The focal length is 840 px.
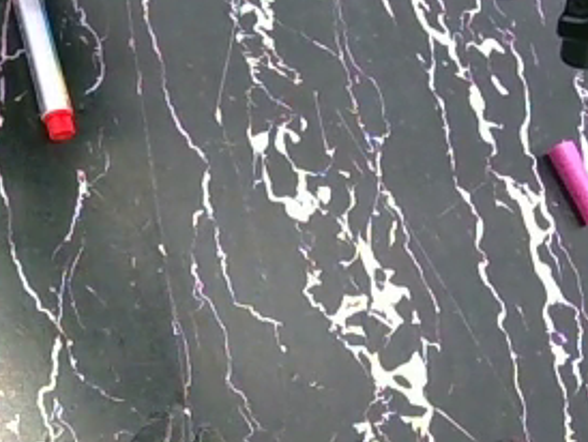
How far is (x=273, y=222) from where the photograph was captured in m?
0.332

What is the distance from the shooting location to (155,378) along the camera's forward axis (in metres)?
0.284

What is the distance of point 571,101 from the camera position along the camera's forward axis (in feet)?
1.501

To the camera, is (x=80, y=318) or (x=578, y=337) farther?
(x=578, y=337)

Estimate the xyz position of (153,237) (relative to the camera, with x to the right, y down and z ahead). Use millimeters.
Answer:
(-51, 6, 302)

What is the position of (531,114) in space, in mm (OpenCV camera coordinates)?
(114, -50, 437)

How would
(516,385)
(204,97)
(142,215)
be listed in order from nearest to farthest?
(142,215), (204,97), (516,385)

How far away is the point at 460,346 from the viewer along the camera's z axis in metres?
0.363

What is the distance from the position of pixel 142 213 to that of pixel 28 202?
42mm

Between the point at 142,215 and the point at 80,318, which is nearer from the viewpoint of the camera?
the point at 80,318

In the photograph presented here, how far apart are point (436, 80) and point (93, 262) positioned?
0.646 feet

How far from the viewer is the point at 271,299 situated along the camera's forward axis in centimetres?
32.0

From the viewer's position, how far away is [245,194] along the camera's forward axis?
33.0 cm

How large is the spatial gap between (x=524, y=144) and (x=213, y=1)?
16.9cm

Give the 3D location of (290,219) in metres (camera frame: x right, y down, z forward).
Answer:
(-0.002, 0.000, 0.337)

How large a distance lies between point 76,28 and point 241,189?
85 mm

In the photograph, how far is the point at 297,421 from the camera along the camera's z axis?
1.010 ft

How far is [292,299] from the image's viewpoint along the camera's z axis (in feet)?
1.068

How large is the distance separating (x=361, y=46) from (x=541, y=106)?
0.109m

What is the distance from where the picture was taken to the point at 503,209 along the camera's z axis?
1.329 feet

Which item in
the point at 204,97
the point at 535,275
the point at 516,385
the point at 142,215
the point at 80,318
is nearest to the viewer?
the point at 80,318

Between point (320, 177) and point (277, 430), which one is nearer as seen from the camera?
point (277, 430)

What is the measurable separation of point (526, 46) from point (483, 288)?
14.0 centimetres
